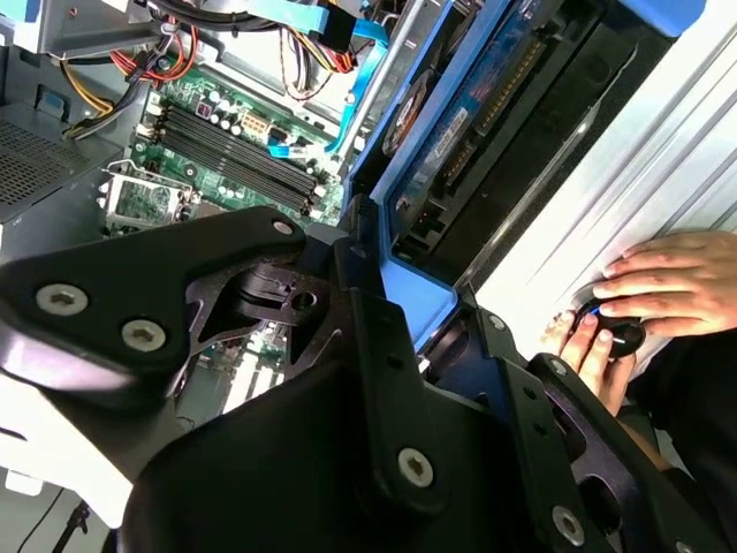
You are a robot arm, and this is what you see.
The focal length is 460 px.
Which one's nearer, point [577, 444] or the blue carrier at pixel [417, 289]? Point [577, 444].
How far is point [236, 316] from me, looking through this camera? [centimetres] 10.5 centimetres.
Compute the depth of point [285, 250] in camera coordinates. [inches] 4.1 inches.
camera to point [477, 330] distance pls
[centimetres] 12.2 centimetres.
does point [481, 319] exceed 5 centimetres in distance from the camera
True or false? True.
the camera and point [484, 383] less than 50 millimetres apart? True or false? False.
